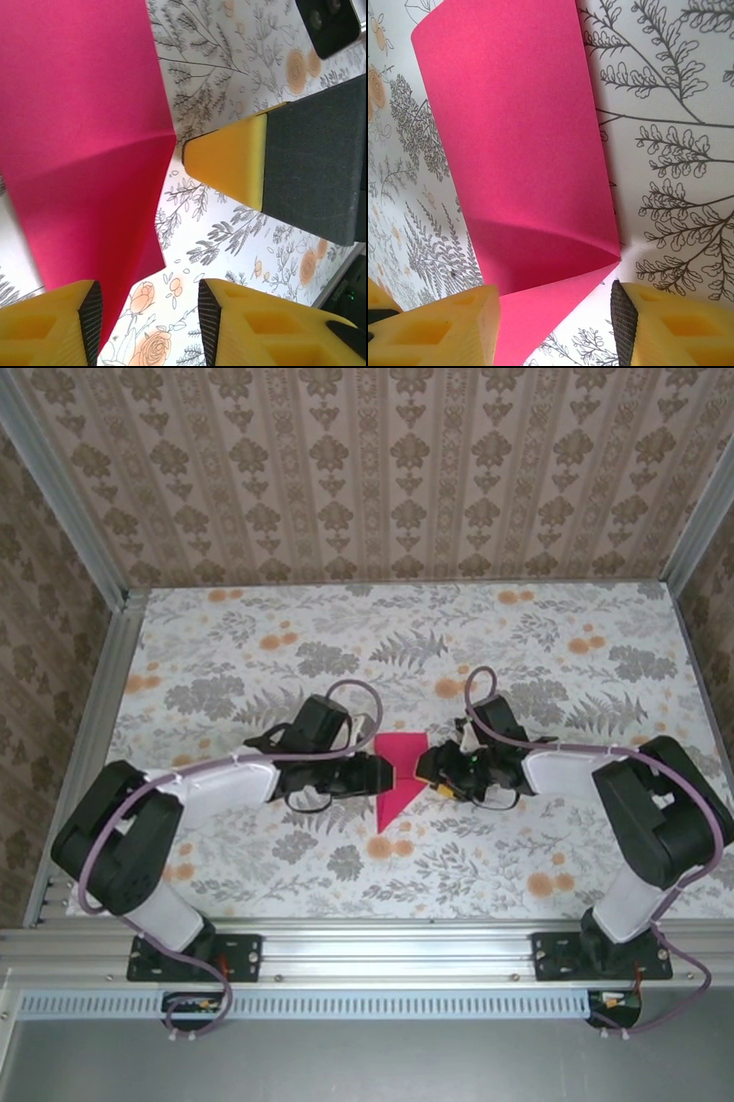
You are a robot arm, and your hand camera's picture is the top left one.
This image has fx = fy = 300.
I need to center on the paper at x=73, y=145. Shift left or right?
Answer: left
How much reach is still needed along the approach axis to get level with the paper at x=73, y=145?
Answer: 58 millimetres
